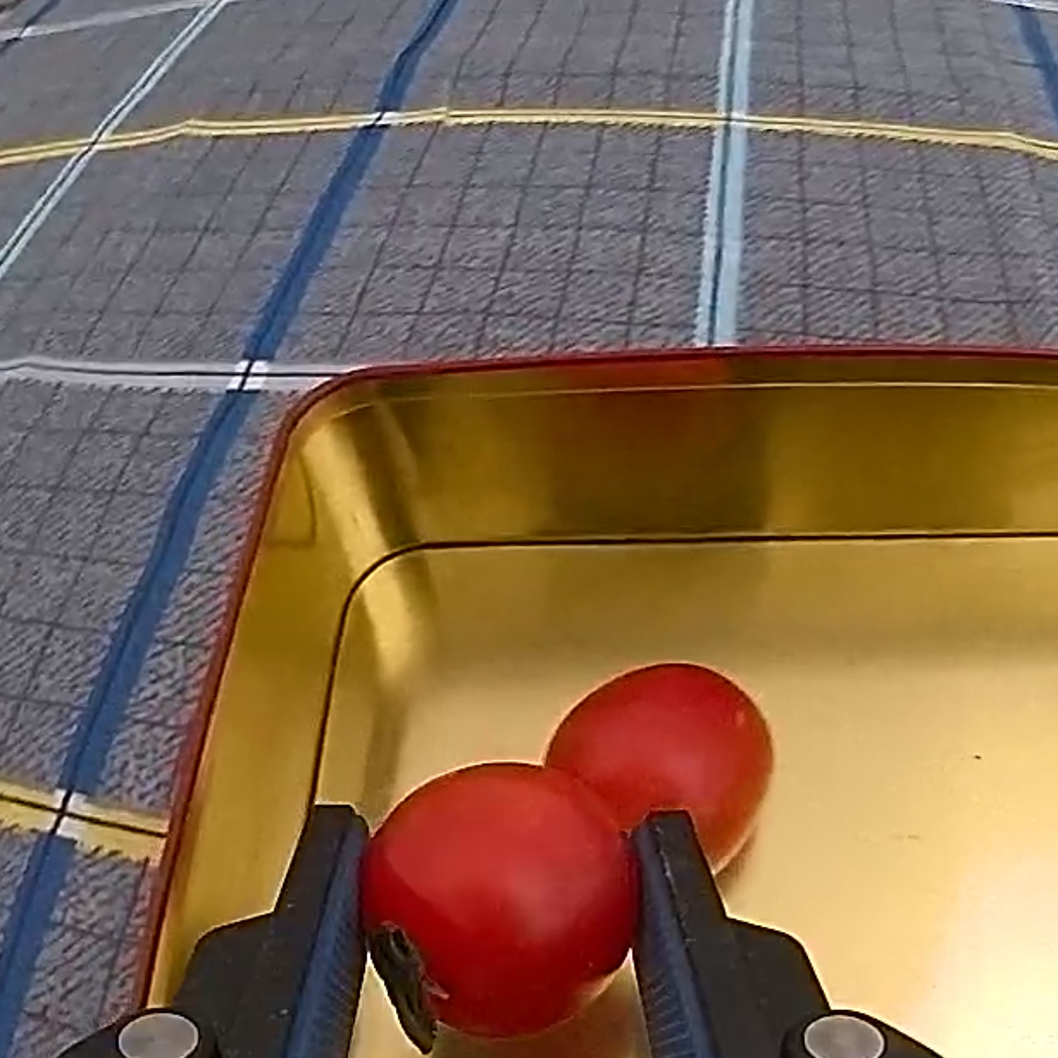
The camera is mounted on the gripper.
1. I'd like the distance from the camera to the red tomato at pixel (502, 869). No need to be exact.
10 centimetres
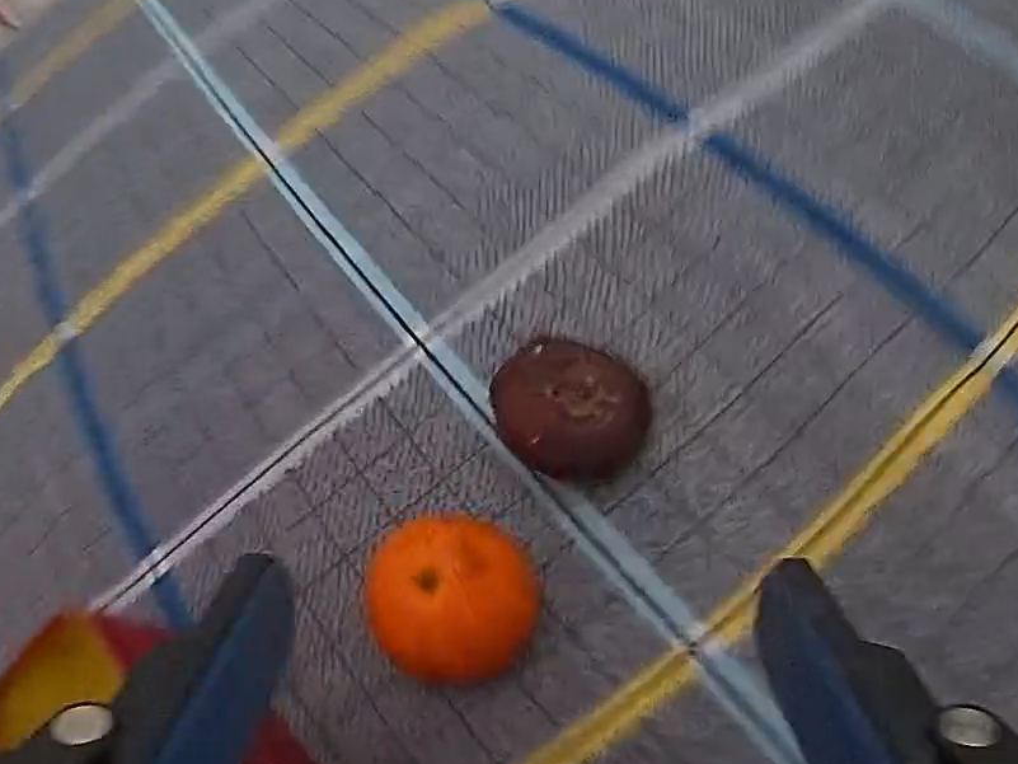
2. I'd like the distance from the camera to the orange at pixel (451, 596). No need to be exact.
16 centimetres
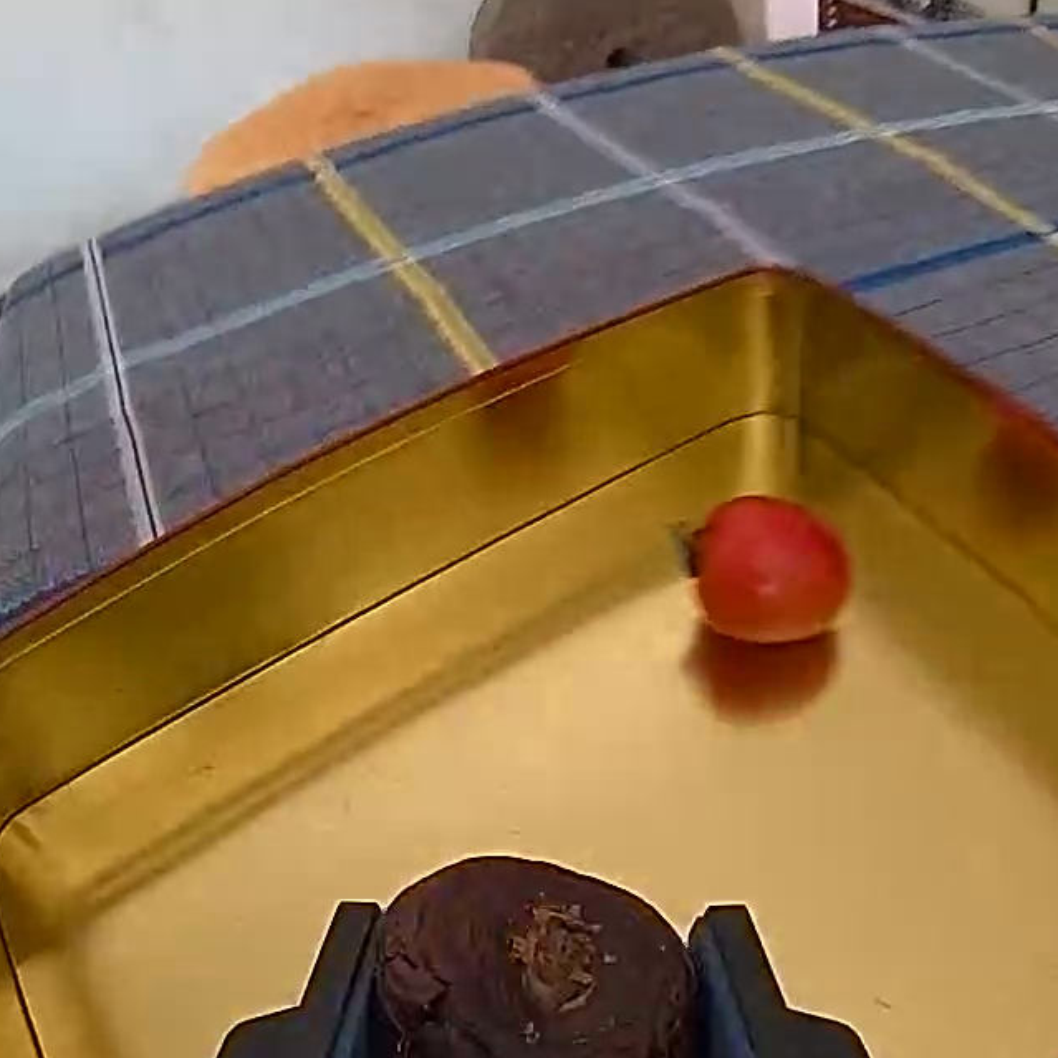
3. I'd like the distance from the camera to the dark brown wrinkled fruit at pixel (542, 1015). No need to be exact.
10 centimetres
